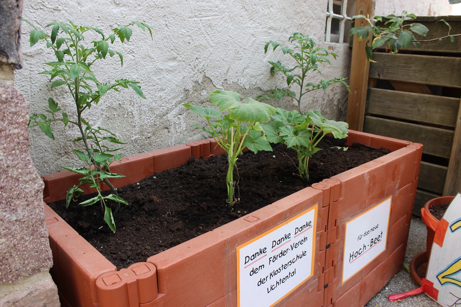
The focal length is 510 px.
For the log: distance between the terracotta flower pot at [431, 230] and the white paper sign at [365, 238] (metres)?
approx 0.24 meters
